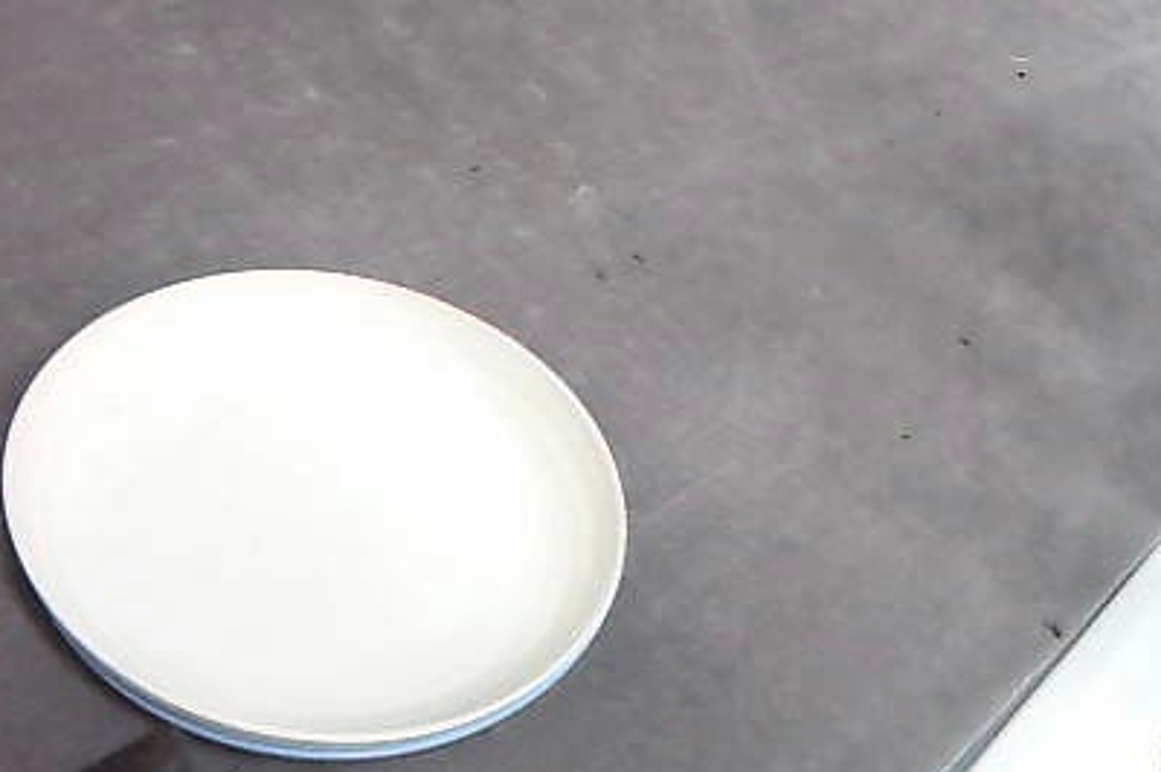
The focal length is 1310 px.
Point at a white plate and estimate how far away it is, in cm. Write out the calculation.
Location: (312, 506)
Endpoints: (4, 515), (625, 515)
Size in the image = 625 − 4 = 621 px
Actual size ≈ 21.0 cm
Depth = focal length × actual size / size in the image = 1310 × 21.0 / 621 = 44.3 cm
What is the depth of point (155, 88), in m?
0.592
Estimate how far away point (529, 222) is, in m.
0.606
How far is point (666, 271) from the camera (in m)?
0.611
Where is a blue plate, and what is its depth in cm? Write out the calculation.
Location: (358, 744)
Endpoints: (4, 515), (625, 515)
Size in the image = 625 − 4 = 621 px
Actual size ≈ 21.0 cm
Depth = focal length × actual size / size in the image = 1310 × 21.0 / 621 = 44.3 cm
